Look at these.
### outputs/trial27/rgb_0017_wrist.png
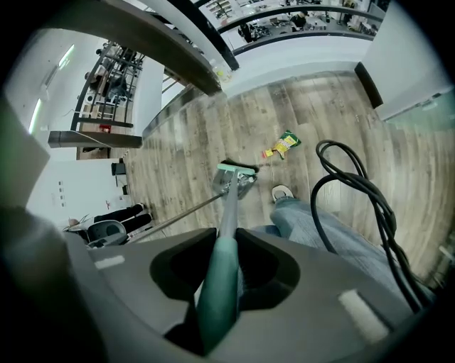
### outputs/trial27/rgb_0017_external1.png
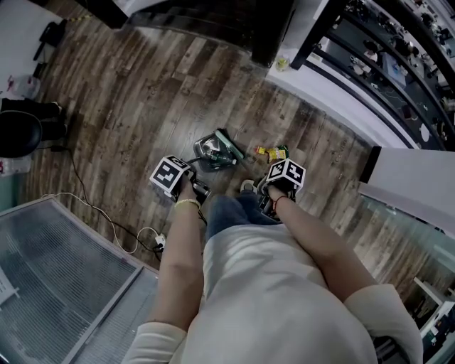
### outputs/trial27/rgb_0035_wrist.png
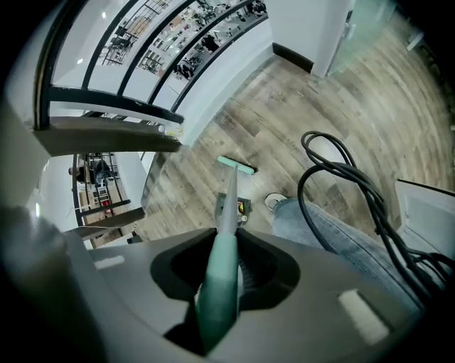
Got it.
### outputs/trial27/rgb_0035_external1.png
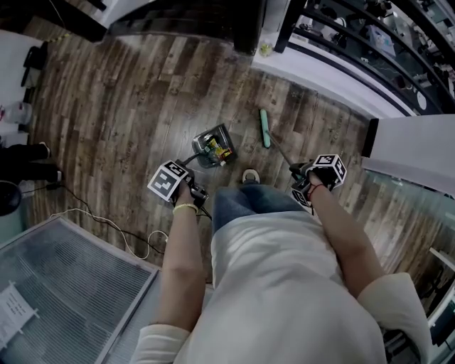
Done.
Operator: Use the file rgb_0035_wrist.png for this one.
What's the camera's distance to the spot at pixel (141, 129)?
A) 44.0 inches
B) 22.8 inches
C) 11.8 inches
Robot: B
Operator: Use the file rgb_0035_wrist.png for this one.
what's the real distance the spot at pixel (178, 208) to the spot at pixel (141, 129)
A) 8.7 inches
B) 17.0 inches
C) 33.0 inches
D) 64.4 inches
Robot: C
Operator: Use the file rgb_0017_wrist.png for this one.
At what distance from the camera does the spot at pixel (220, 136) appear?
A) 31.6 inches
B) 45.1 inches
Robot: A
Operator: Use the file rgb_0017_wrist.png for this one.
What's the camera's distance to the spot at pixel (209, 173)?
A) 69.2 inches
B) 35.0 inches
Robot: B
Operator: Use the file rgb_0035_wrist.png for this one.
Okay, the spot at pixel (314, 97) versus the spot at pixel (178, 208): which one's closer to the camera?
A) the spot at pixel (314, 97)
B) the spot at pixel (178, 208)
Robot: A
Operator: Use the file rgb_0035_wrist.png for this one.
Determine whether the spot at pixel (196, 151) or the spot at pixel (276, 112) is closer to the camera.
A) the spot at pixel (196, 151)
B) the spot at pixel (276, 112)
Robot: B
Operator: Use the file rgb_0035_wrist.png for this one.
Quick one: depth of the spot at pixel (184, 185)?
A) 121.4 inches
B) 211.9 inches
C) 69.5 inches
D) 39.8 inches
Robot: D
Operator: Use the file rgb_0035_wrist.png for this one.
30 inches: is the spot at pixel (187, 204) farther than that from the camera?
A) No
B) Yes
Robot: B
